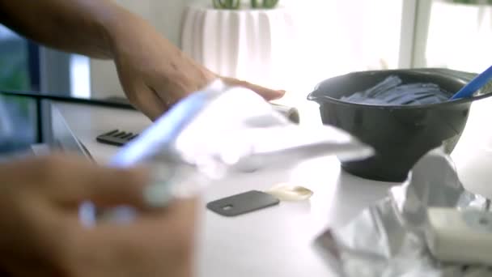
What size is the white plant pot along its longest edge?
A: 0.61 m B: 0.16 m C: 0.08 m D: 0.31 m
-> B
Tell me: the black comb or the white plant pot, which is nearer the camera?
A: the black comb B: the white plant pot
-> A
